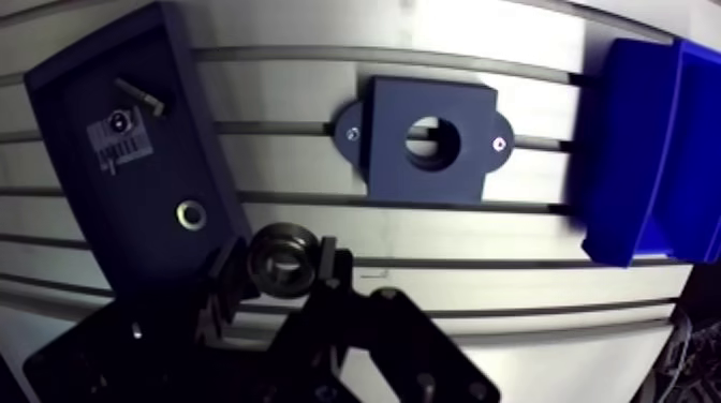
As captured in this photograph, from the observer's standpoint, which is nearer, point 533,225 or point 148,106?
point 148,106

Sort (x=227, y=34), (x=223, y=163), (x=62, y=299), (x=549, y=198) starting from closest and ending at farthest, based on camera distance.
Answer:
(x=227, y=34) < (x=223, y=163) < (x=549, y=198) < (x=62, y=299)

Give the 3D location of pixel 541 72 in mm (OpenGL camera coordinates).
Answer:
(129, 98, -254)

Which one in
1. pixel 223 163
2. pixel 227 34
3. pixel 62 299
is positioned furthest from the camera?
pixel 62 299

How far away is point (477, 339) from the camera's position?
34.1cm

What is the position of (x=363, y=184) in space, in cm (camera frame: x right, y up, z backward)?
(0.5, 1.9, -28.2)

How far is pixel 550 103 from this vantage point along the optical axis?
255 millimetres

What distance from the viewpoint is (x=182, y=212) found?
27.8cm

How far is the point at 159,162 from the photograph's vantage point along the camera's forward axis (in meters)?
0.265

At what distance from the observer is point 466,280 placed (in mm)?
316

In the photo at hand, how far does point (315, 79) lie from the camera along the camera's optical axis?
0.821 feet

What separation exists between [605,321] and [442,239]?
0.688 ft

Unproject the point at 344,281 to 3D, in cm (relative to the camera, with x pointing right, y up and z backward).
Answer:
(-0.4, -2.4, -14.6)

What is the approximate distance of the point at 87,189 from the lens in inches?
10.51

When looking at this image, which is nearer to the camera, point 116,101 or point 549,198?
point 116,101

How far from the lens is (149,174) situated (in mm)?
269

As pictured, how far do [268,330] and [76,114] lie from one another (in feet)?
0.780

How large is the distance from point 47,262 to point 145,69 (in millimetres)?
223

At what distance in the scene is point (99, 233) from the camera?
0.904 feet

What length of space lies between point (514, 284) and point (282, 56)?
25.0 cm

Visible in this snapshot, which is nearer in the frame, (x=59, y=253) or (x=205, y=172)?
(x=205, y=172)

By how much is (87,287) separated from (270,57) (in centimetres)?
27.4

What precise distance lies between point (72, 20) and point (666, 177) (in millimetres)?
484
